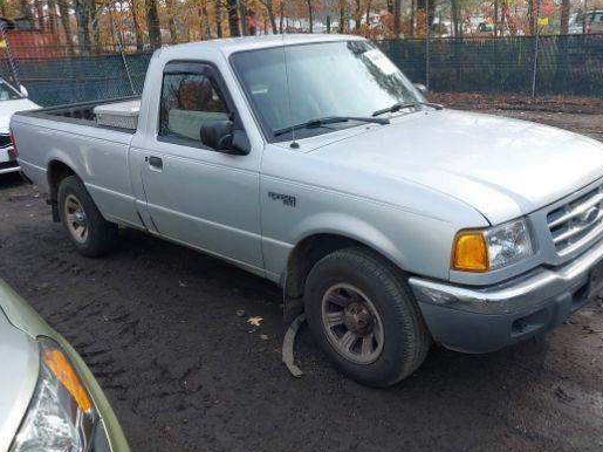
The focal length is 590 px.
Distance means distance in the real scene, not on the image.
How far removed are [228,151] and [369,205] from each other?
1137 millimetres

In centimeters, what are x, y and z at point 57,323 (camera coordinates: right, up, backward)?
(-187, -75, -454)

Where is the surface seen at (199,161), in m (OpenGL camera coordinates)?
(-0.70, 0.44, -4.05)

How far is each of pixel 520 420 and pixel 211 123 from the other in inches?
97.4

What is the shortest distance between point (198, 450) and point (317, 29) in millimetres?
32310

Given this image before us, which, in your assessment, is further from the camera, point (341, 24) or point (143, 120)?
point (341, 24)

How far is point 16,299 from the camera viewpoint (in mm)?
2433

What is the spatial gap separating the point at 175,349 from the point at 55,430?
2259mm

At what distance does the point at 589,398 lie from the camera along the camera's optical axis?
3.18m

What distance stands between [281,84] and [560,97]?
1218 centimetres

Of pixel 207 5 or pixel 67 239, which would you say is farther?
pixel 207 5

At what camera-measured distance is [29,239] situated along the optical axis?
671cm

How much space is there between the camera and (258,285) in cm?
493

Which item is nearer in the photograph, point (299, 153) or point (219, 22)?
point (299, 153)

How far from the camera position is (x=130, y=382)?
368 cm

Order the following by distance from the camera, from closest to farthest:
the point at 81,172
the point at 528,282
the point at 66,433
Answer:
1. the point at 66,433
2. the point at 528,282
3. the point at 81,172

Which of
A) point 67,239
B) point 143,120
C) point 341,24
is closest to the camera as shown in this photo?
point 143,120

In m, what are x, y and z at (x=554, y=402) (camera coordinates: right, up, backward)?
(1.40, -0.98, -3.18)

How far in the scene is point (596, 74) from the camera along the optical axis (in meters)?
13.5

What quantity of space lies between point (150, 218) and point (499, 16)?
29838mm

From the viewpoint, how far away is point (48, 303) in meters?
4.93

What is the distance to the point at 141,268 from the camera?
18.1 ft

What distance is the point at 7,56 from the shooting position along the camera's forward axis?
15.5 metres
